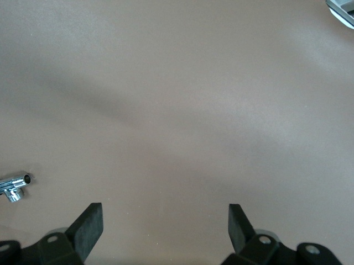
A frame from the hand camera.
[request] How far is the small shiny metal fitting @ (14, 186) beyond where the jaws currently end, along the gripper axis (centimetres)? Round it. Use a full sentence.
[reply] Ignoring sideways offset, the small shiny metal fitting @ (14, 186) is ahead of the fingertips along the approach axis by 15 cm.
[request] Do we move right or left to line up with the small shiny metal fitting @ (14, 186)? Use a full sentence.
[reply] Relative to my fingers, the small shiny metal fitting @ (14, 186) is on my left.
